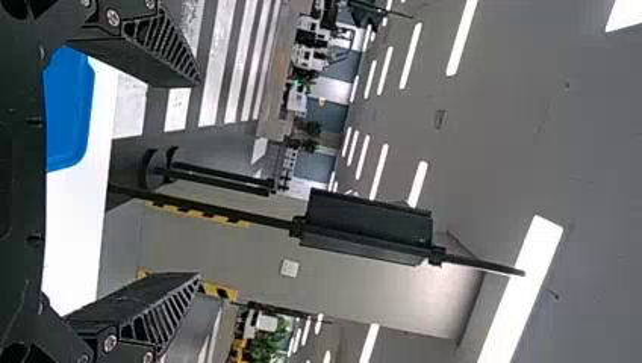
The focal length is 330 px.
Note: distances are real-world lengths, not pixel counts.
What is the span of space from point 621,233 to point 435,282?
4.049ft

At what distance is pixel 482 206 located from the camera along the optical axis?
2790 mm

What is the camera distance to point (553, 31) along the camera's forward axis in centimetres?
238.1

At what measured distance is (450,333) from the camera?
2.609 m

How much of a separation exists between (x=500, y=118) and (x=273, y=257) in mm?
2232

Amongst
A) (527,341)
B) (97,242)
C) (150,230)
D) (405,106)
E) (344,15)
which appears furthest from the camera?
(344,15)

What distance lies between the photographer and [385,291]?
8.318 ft

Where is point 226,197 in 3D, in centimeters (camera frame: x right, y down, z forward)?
(-76.0, 14.1, 261.1)

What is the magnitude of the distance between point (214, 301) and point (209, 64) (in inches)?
158.62

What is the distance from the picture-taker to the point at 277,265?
2.481m

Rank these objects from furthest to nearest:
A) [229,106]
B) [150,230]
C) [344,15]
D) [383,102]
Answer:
[344,15] > [383,102] > [229,106] > [150,230]

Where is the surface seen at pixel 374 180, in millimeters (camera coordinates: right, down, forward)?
(1082, 21, 6714)

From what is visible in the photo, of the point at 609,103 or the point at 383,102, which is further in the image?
the point at 383,102

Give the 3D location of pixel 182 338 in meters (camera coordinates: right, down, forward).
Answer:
(-1.746, 1.991, 4.080)

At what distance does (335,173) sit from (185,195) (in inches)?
333.94

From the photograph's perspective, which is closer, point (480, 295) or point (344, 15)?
point (480, 295)

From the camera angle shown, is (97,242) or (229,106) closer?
(97,242)

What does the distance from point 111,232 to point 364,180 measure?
6.156 m

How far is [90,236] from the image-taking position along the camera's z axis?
57.2cm

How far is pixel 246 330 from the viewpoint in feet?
28.109

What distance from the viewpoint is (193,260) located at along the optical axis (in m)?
2.460

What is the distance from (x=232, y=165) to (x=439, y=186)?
2954mm

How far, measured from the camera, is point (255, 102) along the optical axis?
5.632 metres
